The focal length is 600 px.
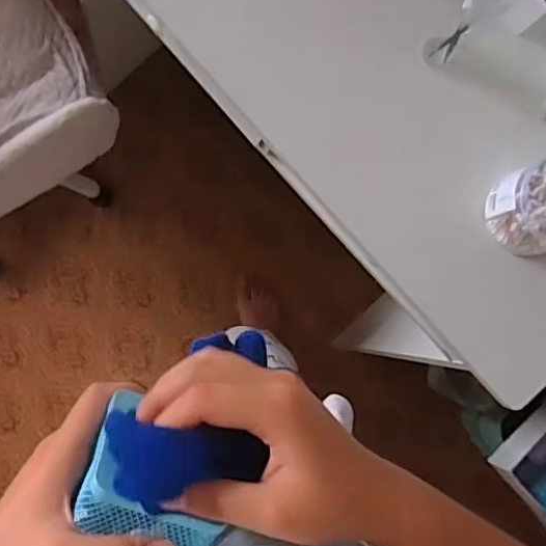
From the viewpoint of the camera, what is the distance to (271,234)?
1333 millimetres

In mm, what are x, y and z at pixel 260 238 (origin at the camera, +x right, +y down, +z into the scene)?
(-38, -74, 1332)

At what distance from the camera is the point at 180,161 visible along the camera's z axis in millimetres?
1331

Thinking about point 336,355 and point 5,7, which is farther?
point 336,355

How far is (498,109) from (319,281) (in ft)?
2.135

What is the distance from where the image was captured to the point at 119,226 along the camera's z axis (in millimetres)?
1380

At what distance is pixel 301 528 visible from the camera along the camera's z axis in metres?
0.269

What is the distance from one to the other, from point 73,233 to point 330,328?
0.636 metres

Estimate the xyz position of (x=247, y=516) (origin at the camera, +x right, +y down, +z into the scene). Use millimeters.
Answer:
(-13, 111, 265)

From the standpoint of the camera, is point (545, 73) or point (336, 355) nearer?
point (545, 73)

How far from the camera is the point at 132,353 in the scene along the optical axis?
1.260ft

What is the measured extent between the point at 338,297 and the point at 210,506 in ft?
3.647

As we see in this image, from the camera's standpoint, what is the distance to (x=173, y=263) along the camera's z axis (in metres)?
1.385

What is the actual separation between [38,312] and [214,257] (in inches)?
16.65

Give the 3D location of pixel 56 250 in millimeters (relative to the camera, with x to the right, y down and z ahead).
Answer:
(-499, -49, 1311)

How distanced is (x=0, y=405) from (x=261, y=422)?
19.6cm

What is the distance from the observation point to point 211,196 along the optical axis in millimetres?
1336

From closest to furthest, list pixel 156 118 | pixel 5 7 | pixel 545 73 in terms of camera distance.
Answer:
pixel 545 73, pixel 5 7, pixel 156 118

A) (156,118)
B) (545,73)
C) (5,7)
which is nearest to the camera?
(545,73)

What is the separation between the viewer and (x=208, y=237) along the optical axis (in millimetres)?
1359

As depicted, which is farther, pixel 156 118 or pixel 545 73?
pixel 156 118

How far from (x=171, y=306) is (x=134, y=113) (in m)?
0.447

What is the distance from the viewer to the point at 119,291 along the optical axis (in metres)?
1.319
